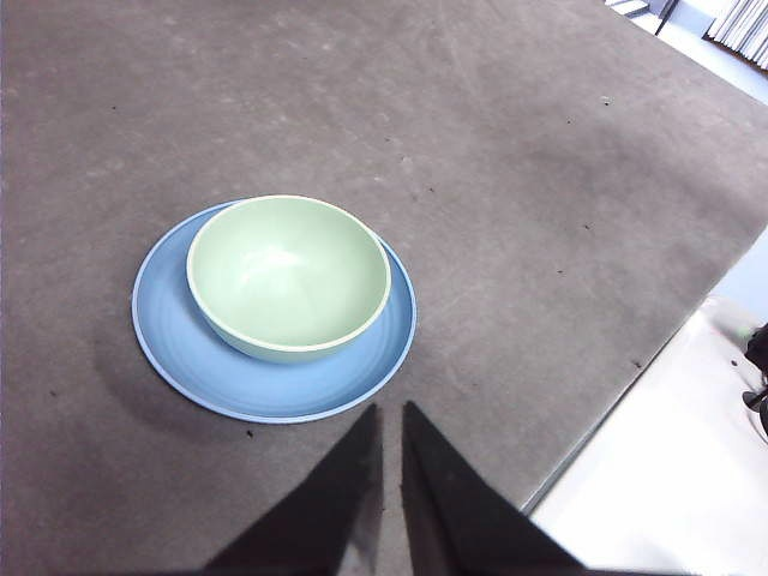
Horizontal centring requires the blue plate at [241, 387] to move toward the right.
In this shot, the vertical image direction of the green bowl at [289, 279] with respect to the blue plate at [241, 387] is up.
